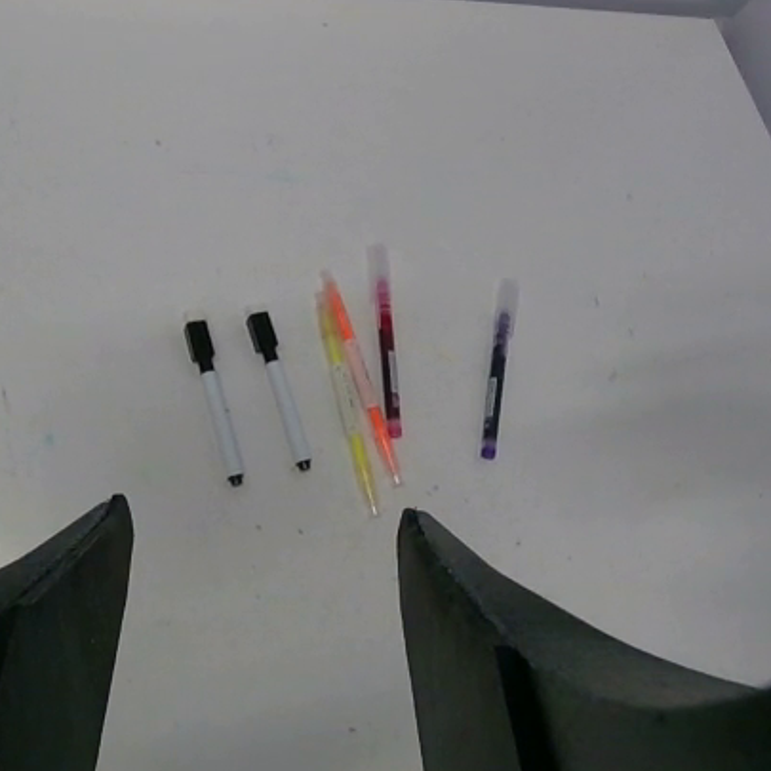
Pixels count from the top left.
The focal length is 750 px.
Q: lateral offset of the orange pen at 356,362 from the end effector's fingertips.
A) 4 centimeters to the right
B) 4 centimeters to the left
A

How far does the hand need to go straight ahead to be even with the orange pen at 356,362?
A) 16 centimeters
B) 6 centimeters
C) 10 centimeters
D) 27 centimeters
D

Relative to the TCP, is the black cap at 263,334 off to the right?
A) Yes
B) No
B

Relative to the gripper, how far over to the left or right is the white pen at 198,339?
A) 6 centimeters to the right
B) 6 centimeters to the left
B

